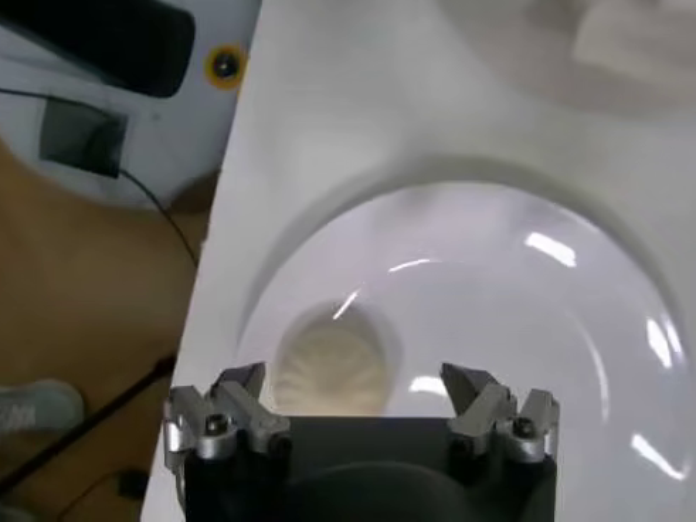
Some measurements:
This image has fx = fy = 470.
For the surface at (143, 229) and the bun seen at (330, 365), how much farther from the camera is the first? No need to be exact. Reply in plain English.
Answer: It's 75 cm deeper.
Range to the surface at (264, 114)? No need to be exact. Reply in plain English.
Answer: Somewhere near 34 cm.
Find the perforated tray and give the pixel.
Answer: I don't see a perforated tray.
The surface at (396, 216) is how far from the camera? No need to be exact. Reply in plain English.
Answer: 32 cm, roughly.
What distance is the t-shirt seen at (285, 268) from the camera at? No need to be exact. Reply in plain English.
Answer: No t-shirt in view, so I can't say.
